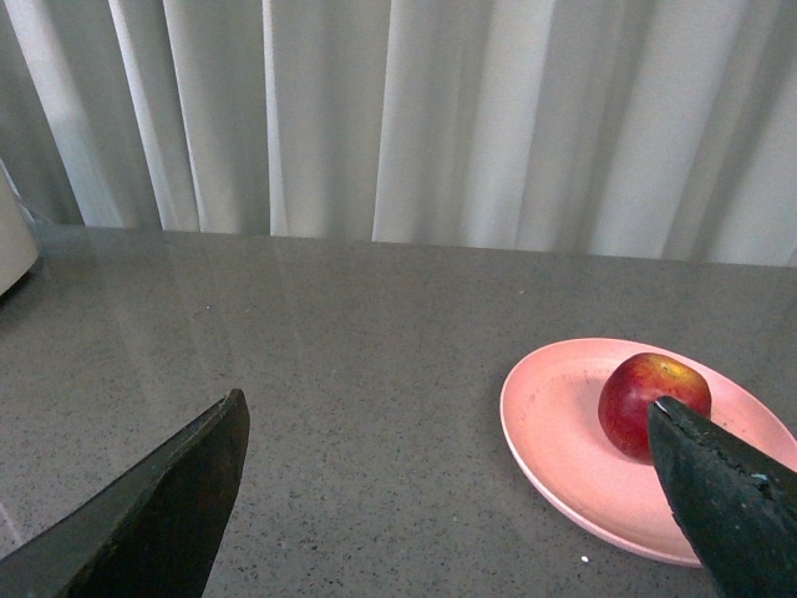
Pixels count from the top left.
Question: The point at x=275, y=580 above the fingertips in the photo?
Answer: no

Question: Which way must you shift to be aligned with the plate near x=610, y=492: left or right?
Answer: right

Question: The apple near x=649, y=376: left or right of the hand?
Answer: right

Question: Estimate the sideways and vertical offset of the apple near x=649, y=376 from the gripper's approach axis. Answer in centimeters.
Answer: 17.8 cm to the right, 15.9 cm down

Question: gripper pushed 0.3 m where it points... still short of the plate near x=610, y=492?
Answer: no

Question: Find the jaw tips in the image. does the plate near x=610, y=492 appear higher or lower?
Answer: lower

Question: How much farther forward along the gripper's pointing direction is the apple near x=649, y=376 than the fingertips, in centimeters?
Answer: 21.4 cm

